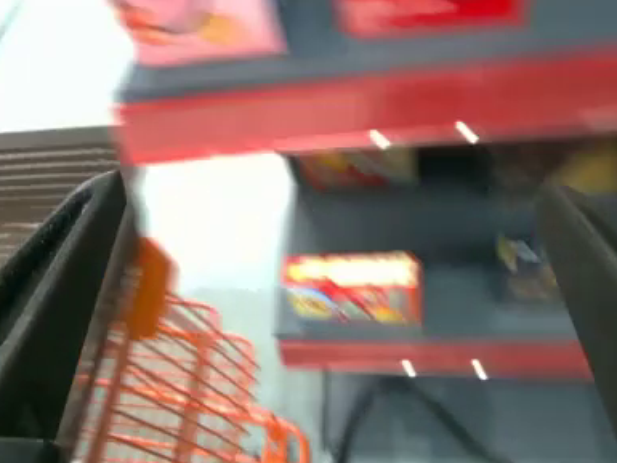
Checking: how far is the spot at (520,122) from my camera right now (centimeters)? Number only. 28.0
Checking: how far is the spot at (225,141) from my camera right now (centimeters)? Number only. 30.7
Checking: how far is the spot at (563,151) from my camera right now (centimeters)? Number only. 60.4
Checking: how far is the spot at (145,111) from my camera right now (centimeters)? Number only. 30.2
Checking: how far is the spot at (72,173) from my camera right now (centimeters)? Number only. 40.2
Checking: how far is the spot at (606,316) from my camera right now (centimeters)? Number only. 9.9
